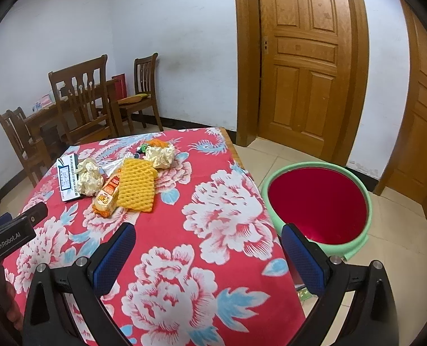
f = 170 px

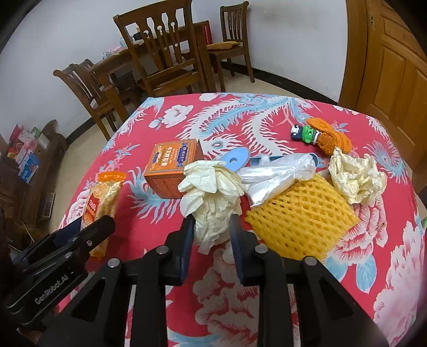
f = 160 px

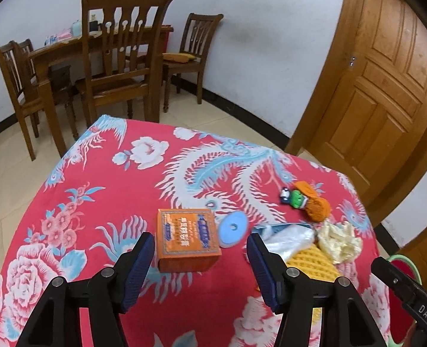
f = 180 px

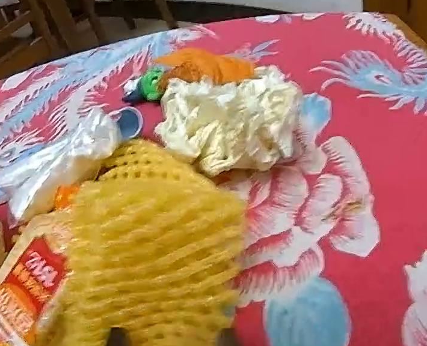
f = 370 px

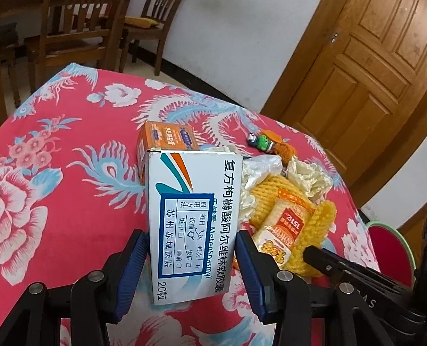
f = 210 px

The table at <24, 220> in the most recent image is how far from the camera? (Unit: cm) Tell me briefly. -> About 12.0 cm.
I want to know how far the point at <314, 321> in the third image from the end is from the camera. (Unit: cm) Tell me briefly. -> That's 12.9 cm.
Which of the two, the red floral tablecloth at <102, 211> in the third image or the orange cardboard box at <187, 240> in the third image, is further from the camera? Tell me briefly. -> The red floral tablecloth is farther.
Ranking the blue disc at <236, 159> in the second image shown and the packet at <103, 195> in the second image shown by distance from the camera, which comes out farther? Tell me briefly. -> That's the blue disc.
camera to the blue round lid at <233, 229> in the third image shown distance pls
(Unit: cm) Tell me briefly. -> I'd say 19.9 cm.
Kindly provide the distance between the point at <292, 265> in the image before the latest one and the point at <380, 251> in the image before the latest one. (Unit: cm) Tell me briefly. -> It's about 3.8 cm.
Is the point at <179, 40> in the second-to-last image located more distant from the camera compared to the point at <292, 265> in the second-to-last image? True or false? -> true
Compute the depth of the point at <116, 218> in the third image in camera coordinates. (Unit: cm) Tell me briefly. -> Around 17.7 cm.
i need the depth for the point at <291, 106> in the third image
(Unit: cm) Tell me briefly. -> Close to 122.9 cm.
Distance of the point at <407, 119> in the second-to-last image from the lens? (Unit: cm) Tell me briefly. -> Approximately 19.4 cm.
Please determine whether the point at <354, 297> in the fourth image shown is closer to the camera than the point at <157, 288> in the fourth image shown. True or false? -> false
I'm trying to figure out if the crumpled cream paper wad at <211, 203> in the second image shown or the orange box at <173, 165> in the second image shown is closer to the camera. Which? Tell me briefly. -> The crumpled cream paper wad, it seems.
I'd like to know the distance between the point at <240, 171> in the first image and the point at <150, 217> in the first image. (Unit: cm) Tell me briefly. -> Approximately 18.0 cm.
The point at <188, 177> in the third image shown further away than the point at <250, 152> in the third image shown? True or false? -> false
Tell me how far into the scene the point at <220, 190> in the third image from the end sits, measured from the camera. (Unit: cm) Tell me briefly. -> 23.8 cm, roughly.
